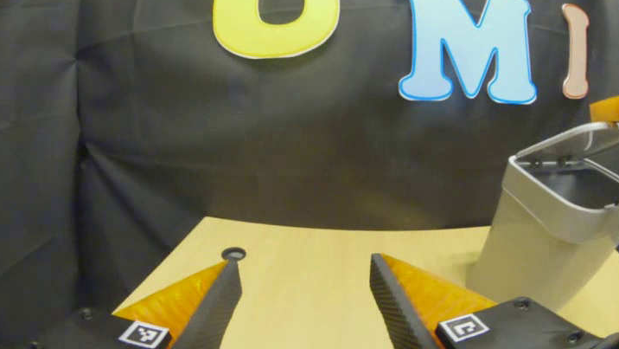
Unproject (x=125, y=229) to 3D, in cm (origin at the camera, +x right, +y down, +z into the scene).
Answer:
(-64.6, 24.3, 81.6)

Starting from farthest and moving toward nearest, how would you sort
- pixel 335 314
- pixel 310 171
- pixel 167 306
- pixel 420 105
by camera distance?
pixel 310 171 > pixel 420 105 > pixel 335 314 > pixel 167 306

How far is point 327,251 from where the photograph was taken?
67.1 cm

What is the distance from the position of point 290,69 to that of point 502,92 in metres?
0.526

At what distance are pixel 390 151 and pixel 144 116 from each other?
0.657 metres

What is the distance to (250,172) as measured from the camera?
0.682 m

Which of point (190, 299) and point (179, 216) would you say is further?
point (179, 216)

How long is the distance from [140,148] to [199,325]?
76.4 centimetres

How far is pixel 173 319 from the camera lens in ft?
0.297

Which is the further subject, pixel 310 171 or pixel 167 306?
pixel 310 171

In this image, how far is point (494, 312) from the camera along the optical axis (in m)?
0.075

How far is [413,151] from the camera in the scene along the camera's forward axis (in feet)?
2.029

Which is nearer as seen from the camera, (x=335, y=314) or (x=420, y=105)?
(x=335, y=314)

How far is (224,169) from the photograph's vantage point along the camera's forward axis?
2.254 ft

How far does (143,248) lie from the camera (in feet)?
2.746

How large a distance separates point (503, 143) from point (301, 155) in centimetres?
52.5

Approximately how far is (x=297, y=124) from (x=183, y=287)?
54.3cm

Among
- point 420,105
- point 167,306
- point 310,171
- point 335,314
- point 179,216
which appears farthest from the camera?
point 179,216

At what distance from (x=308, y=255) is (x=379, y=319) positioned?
261 millimetres

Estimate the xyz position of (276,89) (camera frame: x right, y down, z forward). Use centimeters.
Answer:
(-7.6, -21.7, 59.7)

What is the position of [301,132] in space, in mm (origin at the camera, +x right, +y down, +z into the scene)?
(-19, -110, 629)

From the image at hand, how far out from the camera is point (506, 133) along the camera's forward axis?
574 mm

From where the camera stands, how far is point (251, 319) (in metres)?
0.449
